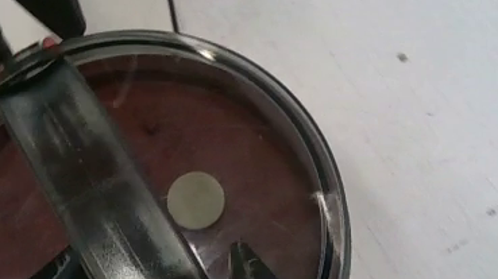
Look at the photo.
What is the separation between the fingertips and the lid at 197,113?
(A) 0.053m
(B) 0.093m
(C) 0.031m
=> A
